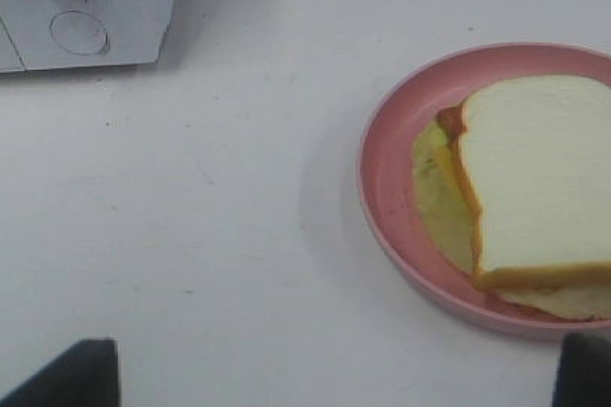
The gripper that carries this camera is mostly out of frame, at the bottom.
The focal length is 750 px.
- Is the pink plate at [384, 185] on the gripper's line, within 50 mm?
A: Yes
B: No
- B
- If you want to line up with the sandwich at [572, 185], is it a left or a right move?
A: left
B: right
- B
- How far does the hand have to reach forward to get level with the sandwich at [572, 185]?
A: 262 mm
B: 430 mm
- A
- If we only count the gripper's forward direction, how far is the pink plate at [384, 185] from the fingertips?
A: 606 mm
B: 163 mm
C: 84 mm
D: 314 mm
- D
